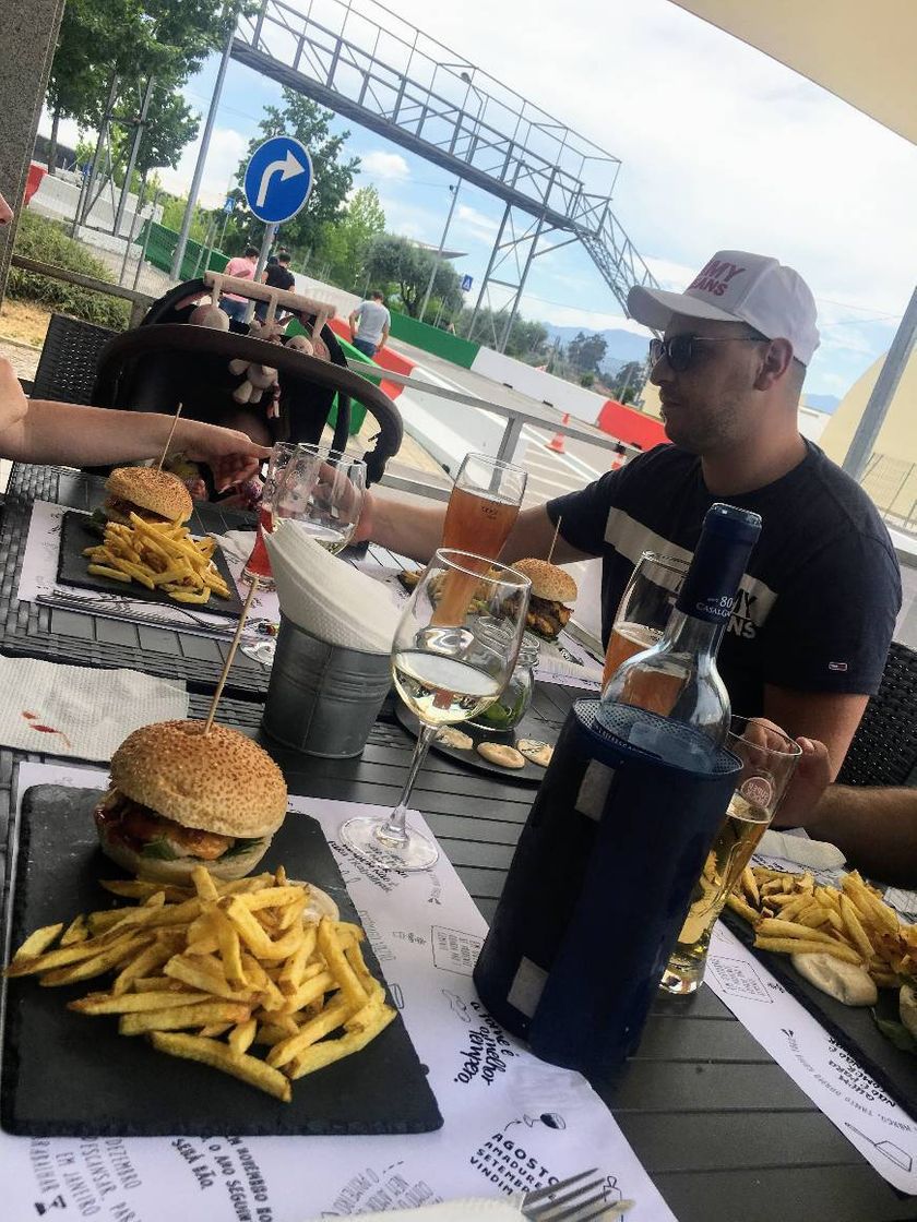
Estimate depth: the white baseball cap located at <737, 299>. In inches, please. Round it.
62
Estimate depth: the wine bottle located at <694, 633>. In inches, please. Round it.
29
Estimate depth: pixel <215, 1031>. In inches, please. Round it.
24
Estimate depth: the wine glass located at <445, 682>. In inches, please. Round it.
32
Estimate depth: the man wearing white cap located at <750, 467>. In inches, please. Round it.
62
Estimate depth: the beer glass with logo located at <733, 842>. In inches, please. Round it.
32
